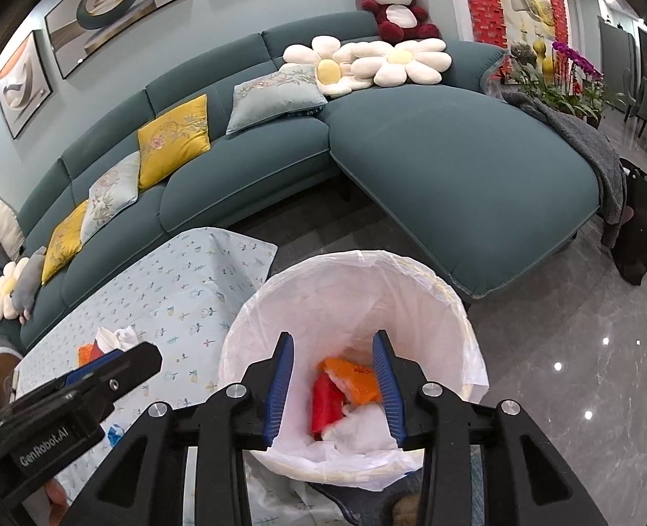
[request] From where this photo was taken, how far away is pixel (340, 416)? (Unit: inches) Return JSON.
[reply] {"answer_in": 13.2}
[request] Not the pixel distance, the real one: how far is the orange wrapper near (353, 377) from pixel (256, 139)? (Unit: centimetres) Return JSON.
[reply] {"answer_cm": 87.6}
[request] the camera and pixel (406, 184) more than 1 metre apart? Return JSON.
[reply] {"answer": false}
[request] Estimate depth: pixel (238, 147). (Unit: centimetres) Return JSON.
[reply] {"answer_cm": 90.0}
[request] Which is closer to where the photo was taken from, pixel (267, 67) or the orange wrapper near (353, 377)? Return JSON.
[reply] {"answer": "orange wrapper near (353, 377)"}
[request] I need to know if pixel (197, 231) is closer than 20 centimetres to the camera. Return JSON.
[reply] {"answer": false}
